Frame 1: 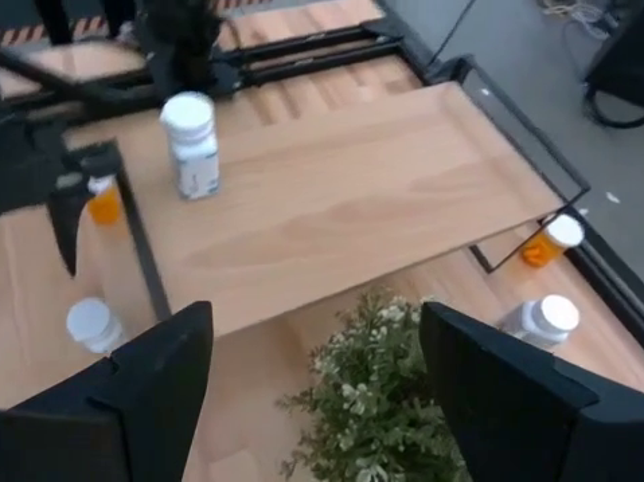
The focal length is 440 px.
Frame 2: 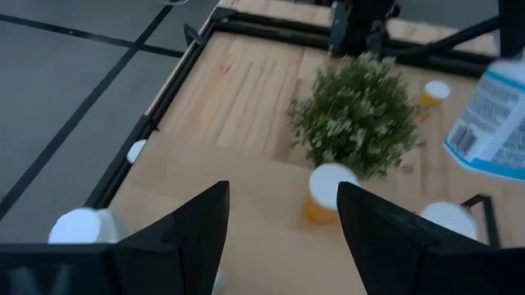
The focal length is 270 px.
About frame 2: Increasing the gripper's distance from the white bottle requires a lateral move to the left.
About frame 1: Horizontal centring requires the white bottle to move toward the right.
